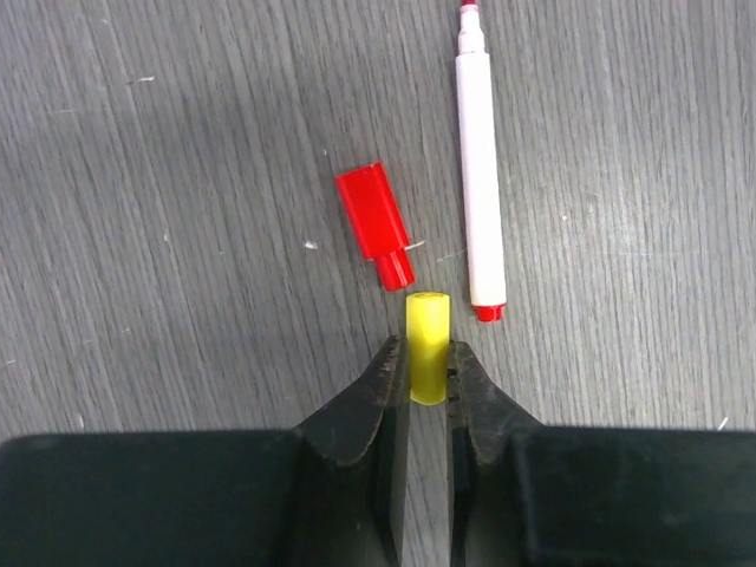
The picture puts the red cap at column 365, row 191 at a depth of 13 centimeters.
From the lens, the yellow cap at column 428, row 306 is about 14 centimeters away.
